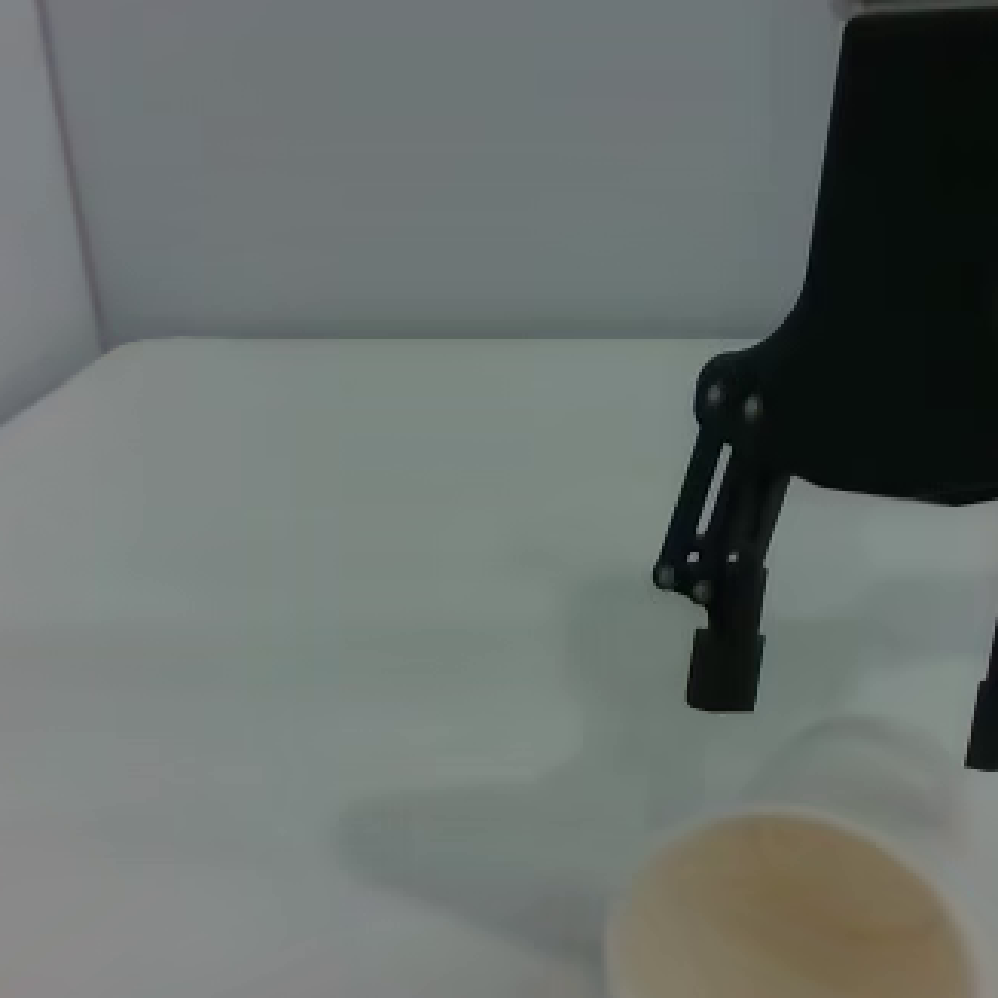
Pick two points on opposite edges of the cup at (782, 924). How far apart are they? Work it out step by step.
Actual size ~ 7.4 cm
Edges: (620, 899), (970, 953)
Size in the image = sqrt((970 - 620)**2 + (953 - 899)**2) = 354 px
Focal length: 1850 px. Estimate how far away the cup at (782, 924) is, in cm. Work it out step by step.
Distance = focal length * actual size / size in the image = 1850 * 7.4 / 354 = 38.7 cm
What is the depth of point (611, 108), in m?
0.835
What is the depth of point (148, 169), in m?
0.882
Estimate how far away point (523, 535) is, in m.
0.671
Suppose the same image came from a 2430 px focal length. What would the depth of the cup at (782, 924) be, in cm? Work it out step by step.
Distance = focal length * actual size / size in the image = 2430 * 7.4 / 354 = 50.8 cm
